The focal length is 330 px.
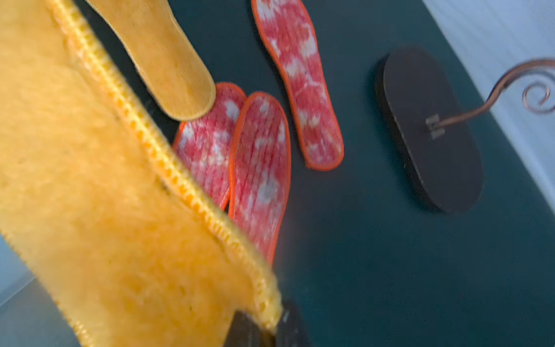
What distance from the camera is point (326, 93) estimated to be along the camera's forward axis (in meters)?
0.407

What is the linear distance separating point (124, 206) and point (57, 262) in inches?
1.63

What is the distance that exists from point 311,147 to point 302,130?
0.071 feet

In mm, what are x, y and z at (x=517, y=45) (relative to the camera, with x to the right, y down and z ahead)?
(343, -174, 477)

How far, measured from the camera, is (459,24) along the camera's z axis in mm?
514

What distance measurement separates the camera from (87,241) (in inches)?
5.04

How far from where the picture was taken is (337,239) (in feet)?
1.297

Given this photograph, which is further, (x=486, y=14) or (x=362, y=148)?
(x=486, y=14)

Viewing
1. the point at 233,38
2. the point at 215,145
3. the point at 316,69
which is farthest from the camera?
the point at 316,69

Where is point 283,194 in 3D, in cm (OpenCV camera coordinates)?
(0.6, 1.9, 36.3)

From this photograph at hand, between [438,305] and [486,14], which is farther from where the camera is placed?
[486,14]

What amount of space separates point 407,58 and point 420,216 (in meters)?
0.202

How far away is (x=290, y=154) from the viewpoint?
14.77 inches

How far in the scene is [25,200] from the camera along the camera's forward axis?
12.6 cm

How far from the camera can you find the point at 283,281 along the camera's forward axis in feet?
1.179

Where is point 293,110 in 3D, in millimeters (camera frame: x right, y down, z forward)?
(19, -71, 386)

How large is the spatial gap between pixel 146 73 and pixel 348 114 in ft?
0.823

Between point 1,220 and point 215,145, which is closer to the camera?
point 1,220

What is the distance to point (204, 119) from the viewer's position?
338mm

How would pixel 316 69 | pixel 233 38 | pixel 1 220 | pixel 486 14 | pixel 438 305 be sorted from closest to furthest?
1. pixel 1 220
2. pixel 233 38
3. pixel 316 69
4. pixel 438 305
5. pixel 486 14

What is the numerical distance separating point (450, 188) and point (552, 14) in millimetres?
249

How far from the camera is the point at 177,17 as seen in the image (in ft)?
1.129

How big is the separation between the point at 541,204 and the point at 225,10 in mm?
572
